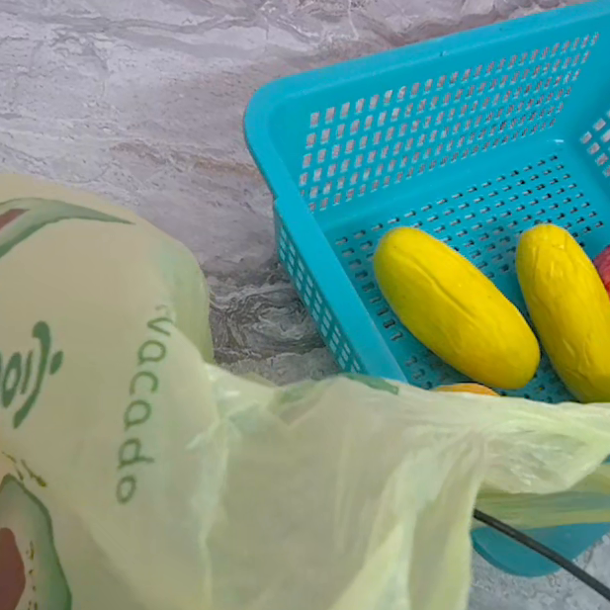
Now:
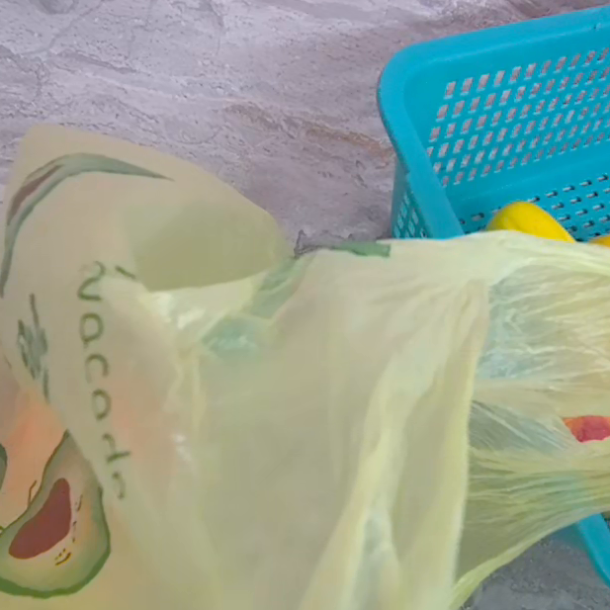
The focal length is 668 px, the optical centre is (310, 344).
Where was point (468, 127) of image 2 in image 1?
[341, 151]
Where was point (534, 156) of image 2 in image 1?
[406, 174]
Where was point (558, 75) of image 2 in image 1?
[419, 100]
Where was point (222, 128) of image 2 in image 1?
[111, 165]
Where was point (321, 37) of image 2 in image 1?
[204, 75]
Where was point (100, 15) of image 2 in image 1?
out of view
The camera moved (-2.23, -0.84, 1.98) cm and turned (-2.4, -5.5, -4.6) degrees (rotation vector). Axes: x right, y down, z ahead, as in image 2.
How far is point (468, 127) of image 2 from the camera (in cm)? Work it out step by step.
Same point in image 1: (341, 151)
Lens distortion: small, but non-square pixels can throw off triangulation
Depth ~ 37.9 cm
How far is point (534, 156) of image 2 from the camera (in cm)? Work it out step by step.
Same point in image 1: (406, 174)
Lens distortion: small, but non-square pixels can throw off triangulation
Depth ~ 43.3 cm
